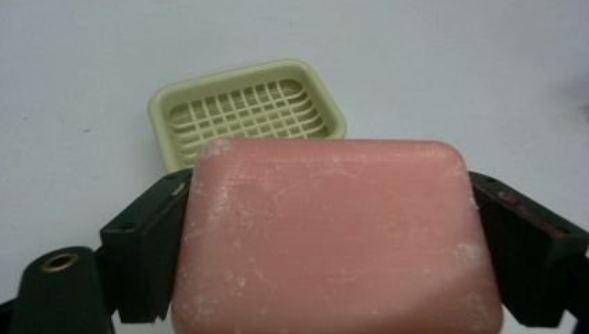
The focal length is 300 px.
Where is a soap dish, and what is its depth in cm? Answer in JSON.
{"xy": [267, 100], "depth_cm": 23.6}
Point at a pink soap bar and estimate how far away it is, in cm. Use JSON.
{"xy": [334, 247], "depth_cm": 6.5}
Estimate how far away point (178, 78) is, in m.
0.252
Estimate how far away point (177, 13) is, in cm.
29.1
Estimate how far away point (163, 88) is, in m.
0.204
